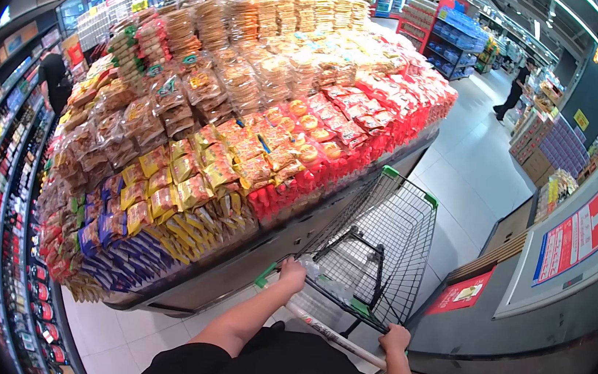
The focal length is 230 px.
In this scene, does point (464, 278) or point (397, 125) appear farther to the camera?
point (464, 278)

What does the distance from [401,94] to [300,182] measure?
58.1cm

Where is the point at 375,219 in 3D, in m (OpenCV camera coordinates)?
(0.450, 0.192, 1.260)

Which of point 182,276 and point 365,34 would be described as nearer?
point 182,276

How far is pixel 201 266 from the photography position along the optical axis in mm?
800

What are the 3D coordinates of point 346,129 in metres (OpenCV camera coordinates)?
(0.151, -0.184, 0.689)

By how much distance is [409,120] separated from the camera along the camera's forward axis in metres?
0.861

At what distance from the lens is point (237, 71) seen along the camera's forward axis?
0.586m

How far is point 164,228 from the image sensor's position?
20.50 inches

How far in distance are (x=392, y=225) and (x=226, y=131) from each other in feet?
3.429

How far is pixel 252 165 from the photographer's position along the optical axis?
0.554 metres

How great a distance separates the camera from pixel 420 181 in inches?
78.85

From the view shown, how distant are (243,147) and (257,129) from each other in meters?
0.100

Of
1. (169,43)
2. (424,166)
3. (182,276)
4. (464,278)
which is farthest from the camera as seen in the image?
(424,166)

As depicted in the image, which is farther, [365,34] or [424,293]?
[424,293]

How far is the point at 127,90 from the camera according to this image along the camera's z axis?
1.725ft

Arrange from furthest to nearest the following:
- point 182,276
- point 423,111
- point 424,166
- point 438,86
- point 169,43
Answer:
point 424,166 > point 438,86 > point 423,111 > point 182,276 > point 169,43

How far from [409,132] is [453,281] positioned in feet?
4.072

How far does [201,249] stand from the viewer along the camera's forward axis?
2.166 ft

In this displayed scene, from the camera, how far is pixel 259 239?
36.96 inches

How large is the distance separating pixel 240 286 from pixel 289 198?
0.918m

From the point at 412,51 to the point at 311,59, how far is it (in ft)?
2.286

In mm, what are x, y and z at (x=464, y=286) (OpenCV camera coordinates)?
(1091, 669, 1079)
